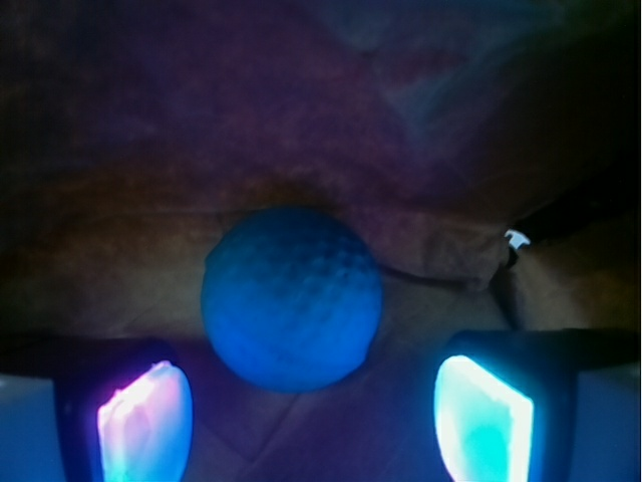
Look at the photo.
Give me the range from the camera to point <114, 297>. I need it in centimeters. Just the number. 8.8
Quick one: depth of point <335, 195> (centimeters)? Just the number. 7.9
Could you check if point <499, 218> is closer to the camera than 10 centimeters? yep
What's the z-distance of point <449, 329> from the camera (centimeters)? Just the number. 9.0
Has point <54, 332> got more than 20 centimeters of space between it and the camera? nope
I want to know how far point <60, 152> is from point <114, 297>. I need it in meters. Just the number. 0.049
